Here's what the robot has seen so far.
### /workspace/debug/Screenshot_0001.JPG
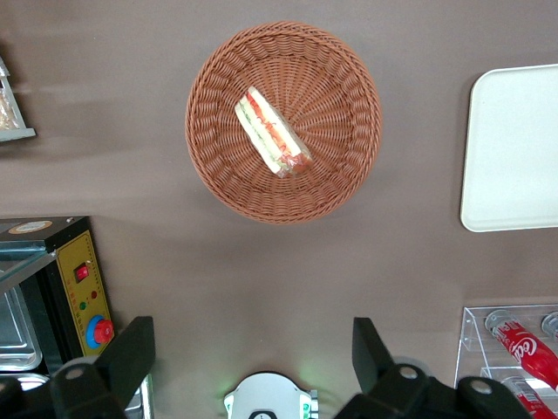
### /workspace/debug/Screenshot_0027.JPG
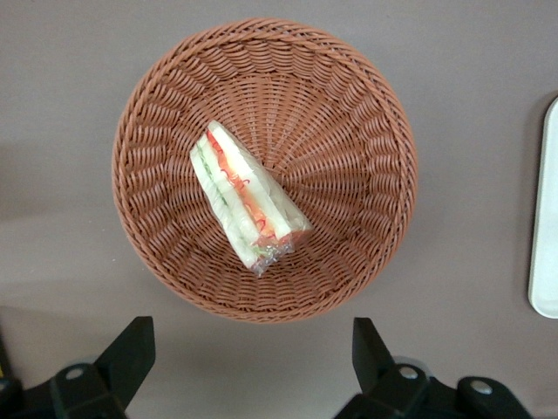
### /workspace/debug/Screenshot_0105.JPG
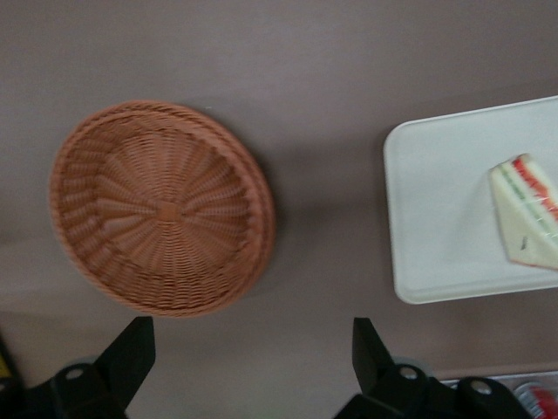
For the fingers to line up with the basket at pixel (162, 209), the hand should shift 15.1 centimetres left.
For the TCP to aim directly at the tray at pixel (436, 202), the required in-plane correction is 22.4 centimetres right and 1.9 centimetres up.
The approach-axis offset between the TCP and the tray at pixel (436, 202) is 30.0 centimetres.
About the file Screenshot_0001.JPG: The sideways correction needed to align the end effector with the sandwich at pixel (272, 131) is 0.2 centimetres right.
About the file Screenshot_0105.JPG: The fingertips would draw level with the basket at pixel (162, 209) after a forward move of 31.3 centimetres.
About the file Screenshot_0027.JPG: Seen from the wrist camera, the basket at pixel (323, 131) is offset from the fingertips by 5.6 centimetres right.
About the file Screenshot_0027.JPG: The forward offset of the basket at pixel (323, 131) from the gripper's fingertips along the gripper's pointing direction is 20.5 centimetres.
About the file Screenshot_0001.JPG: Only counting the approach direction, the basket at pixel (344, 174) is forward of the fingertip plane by 39.4 centimetres.
